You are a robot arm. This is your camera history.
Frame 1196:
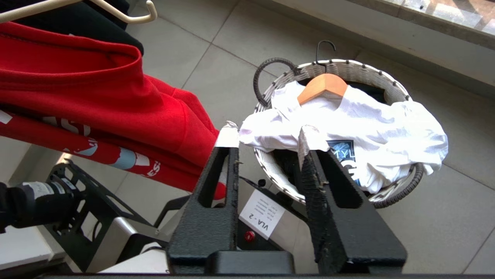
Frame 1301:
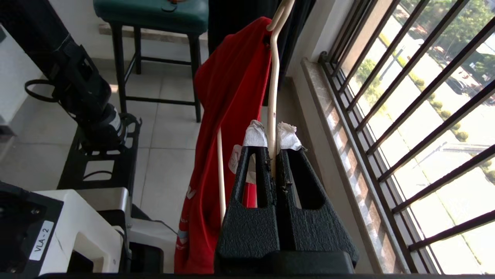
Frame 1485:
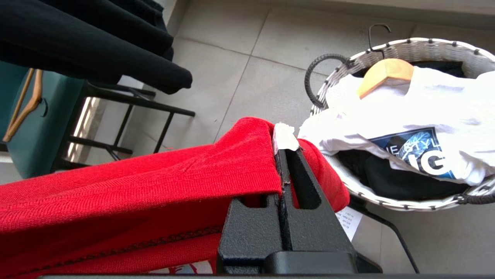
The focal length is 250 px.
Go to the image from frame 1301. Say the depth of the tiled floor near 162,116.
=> about 1422 mm
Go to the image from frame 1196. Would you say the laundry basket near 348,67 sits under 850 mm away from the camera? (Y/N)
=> Y
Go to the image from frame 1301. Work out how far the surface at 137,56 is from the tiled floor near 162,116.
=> about 383 mm
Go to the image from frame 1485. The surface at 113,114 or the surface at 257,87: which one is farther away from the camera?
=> the surface at 113,114
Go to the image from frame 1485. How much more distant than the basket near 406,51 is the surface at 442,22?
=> about 225 mm
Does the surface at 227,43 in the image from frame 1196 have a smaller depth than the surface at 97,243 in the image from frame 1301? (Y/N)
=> N
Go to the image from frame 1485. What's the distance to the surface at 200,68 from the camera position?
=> about 1355 mm
